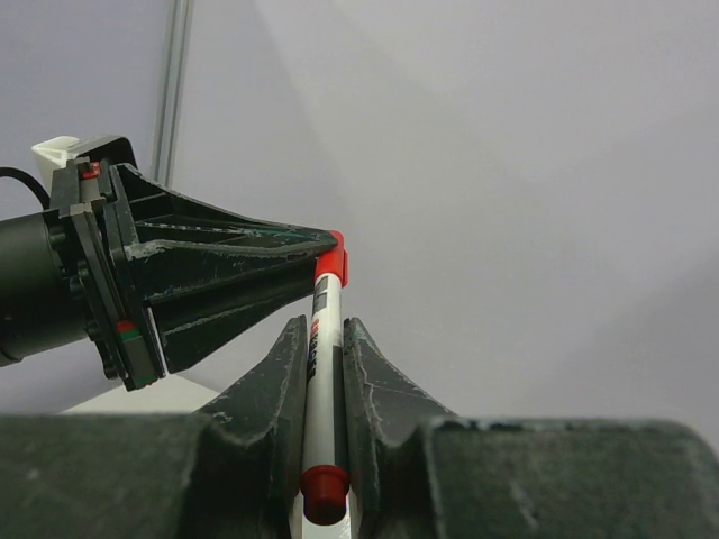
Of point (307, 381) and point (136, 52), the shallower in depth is point (307, 381).
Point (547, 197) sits 0.730 m from the camera.
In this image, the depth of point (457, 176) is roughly 0.769 m.
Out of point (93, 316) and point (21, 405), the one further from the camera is point (21, 405).
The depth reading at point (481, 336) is 0.784 m.
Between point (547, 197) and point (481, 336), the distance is 0.235 m.
